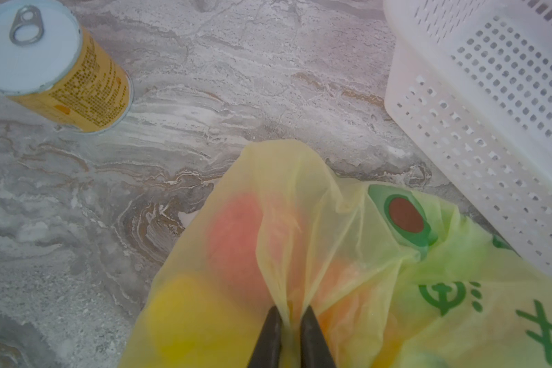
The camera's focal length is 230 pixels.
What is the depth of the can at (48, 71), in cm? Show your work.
Real span ≈ 7.0 cm
Opposite edges: (29, 109), (76, 19)
Span in the image = sqrt((76 - 29)^2 + (109 - 19)^2) = 102 px
Depth = focal length * real span / span in the image = 230 * 7.0 / 102 = 15.8 cm
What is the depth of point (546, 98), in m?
0.236
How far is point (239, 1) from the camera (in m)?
0.253
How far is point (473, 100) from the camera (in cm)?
11.9
